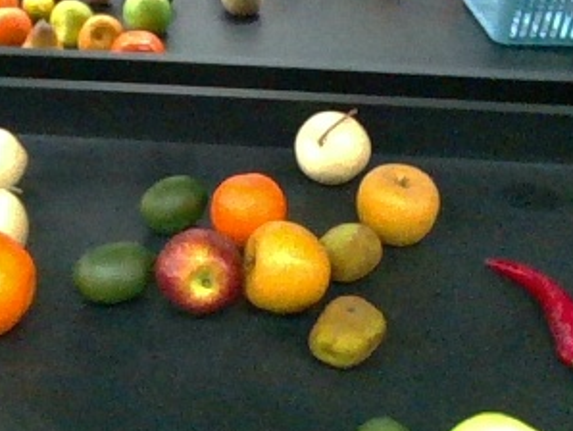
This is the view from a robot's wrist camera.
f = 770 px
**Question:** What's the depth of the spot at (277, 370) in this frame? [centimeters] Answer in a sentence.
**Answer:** Looking through the camera, the spot at (277, 370) is about 68.0 centimeters away.

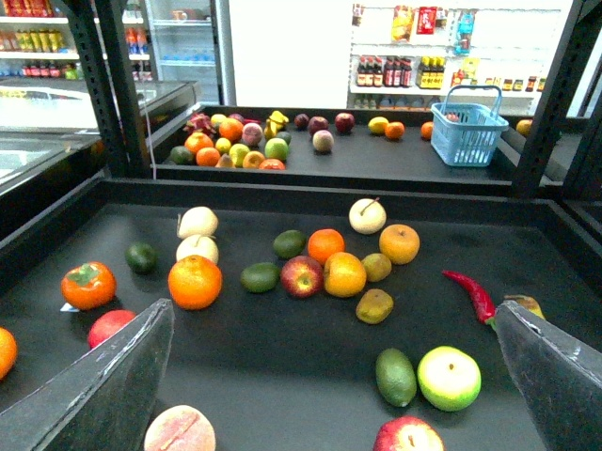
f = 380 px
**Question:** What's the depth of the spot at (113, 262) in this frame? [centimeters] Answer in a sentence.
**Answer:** Looking through the camera, the spot at (113, 262) is about 82.0 centimeters away.

